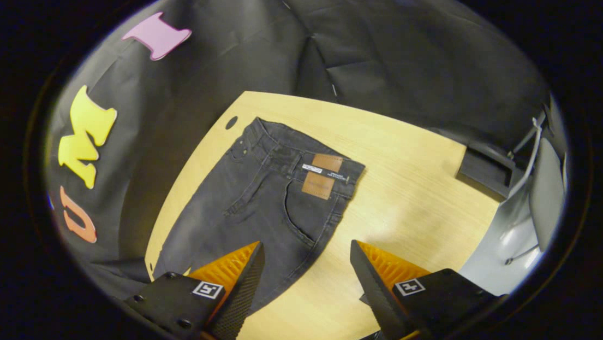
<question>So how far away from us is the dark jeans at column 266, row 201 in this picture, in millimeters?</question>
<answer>That's 253 mm.</answer>
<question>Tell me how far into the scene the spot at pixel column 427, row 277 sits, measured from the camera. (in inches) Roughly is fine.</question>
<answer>Around 2 in.</answer>
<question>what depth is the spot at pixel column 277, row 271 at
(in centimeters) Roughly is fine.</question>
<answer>It's roughly 19 cm from the lens.</answer>
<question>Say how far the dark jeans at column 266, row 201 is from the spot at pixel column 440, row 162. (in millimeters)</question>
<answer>About 242 mm apart.</answer>
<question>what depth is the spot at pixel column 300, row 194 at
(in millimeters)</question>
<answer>About 225 mm.</answer>
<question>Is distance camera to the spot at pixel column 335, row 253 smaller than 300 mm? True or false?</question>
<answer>True</answer>
